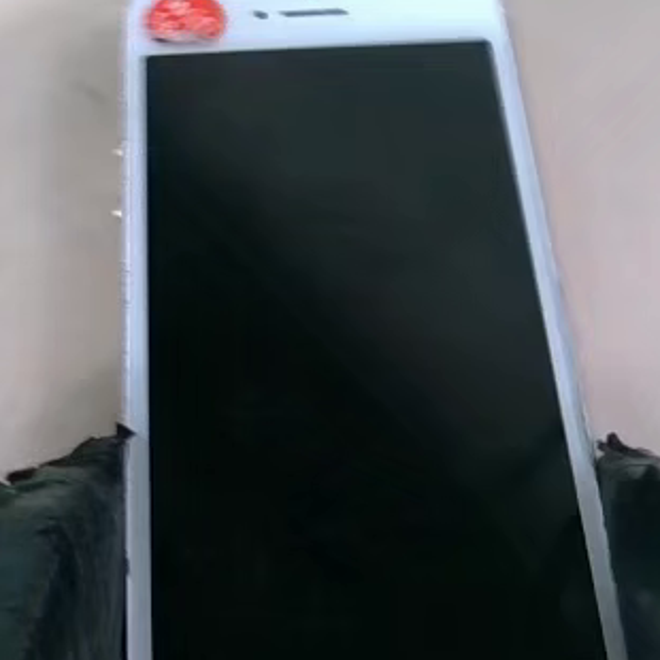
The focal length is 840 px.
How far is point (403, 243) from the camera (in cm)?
10.7
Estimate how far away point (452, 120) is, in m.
0.119
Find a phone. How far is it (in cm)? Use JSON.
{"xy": [375, 646], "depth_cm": 9.0}
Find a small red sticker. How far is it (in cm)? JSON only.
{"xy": [186, 18], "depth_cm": 12.3}
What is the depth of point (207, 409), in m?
0.099
